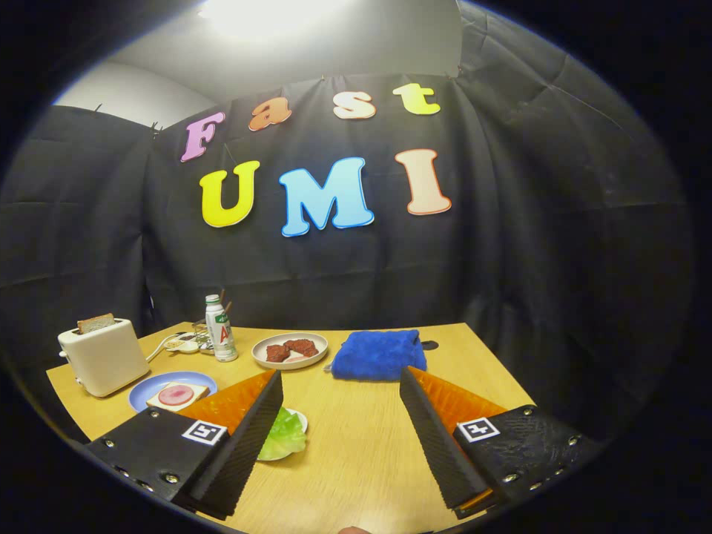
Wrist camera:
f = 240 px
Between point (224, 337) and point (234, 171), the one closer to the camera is point (224, 337).
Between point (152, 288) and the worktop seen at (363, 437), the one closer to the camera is the worktop seen at (363, 437).
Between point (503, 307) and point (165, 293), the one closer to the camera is point (503, 307).
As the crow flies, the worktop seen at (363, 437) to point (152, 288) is 1237 millimeters.
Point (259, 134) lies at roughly 854 millimeters from the camera.
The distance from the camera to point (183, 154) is 866 millimeters.
